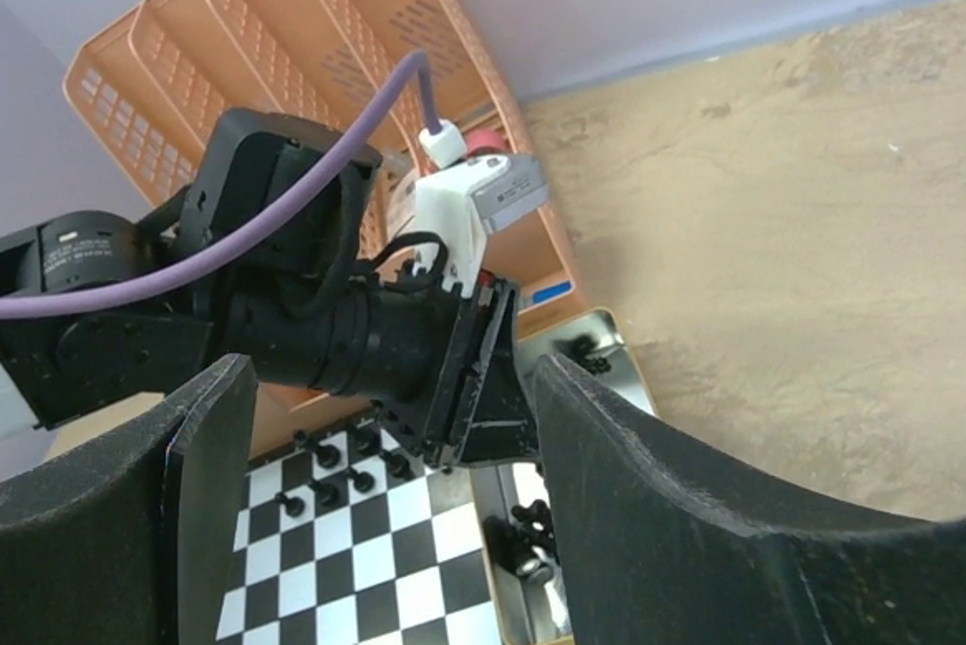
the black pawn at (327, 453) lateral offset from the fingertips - left by 2.2 inches
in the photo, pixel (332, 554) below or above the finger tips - below
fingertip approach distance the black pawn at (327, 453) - 6.6 inches
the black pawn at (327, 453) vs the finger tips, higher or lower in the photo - lower
